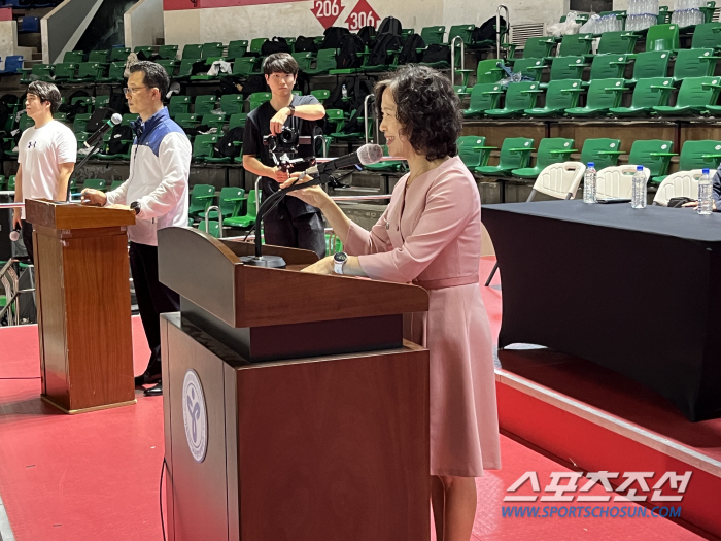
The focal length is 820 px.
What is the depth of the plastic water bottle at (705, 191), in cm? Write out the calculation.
Edge pixels: (706, 168), (705, 214)
Physical span across the line of sight ≈ 16.6 cm
Span in pixels = √((706 − 705)² + (214 − 168)²) = 46 px
Depth = focal length × physical span ÷ span in pixels = 820 × 16.6 ÷ 46 = 295.9 cm
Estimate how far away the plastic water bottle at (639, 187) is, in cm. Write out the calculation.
Edge pixels: (641, 165), (638, 208)
Physical span across the line of sight ≈ 16.8 cm
Span in pixels = √((641 − 638)² + (208 − 165)²) = 43 px
Depth = focal length × physical span ÷ span in pixels = 820 × 16.8 ÷ 43 = 320.4 cm
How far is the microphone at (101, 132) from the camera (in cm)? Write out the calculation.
Edge pixels: (87, 146), (120, 115)
Physical span across the line of sight ≈ 18.7 cm
Span in pixels = √((120 − 87)² + (146 − 115)²) = 45 px
Depth = focal length × physical span ÷ span in pixels = 820 × 18.7 ÷ 45 = 340.8 cm
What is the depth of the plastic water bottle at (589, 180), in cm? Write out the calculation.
Edge pixels: (589, 161), (589, 203)
Physical span across the line of sight ≈ 19.1 cm
Span in pixels = 203 − 161 = 42 px
Depth = focal length × physical span ÷ span in pixels = 820 × 19.1 ÷ 42 = 372.9 cm
